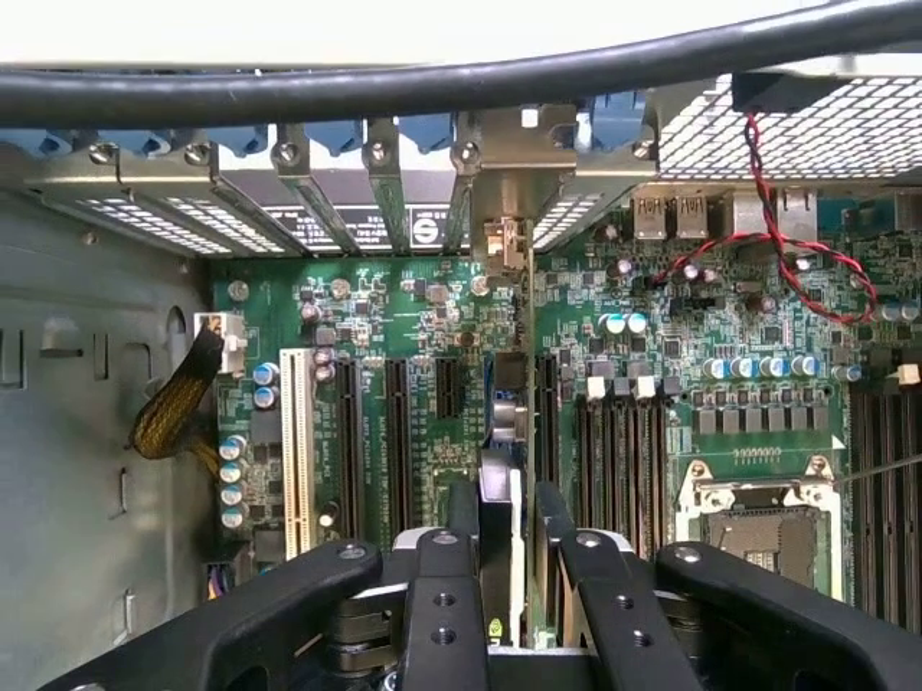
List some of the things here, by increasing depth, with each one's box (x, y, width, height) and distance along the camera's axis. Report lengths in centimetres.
- black sleeved cable: [0, 0, 922, 130]; 8.6 cm
- black sleeved cable: [130, 328, 95, 131]; 16.7 cm
- white pci slot: [279, 348, 35, 211]; 22.3 cm
- black expansion slot: [385, 358, 28, 179]; 23.0 cm
- black expansion slot: [336, 361, 28, 177]; 23.2 cm
- black expansion slot: [435, 357, 29, 62]; 23.5 cm
- black expansion slot: [536, 356, 24, 128]; 23.7 cm
- black memory slot: [575, 396, 20, 131]; 23.9 cm
- black memory slot: [624, 405, 21, 149]; 24.0 cm
- black memory slot: [648, 400, 20, 154]; 24.0 cm
- green motherboard: [215, 202, 707, 397]; 24.5 cm
- black memory slot: [887, 393, 28, 233]; 24.6 cm
- black memory slot: [869, 396, 17, 223]; 24.8 cm
- black memory slot: [851, 390, 28, 226]; 24.8 cm
- black memory slot: [876, 396, 23, 227]; 25.0 cm

